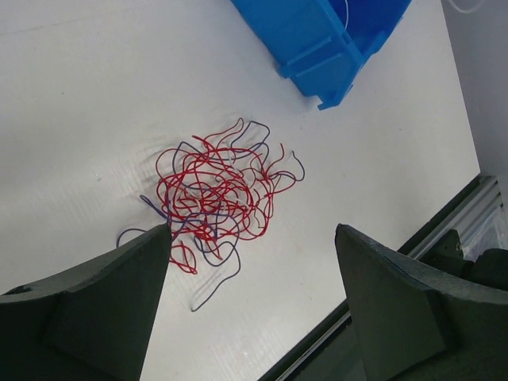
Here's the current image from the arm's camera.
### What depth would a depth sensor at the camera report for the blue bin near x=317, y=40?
~12.8 inches

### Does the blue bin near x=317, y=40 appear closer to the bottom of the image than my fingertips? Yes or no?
no

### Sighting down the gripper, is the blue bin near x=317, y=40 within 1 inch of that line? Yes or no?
no

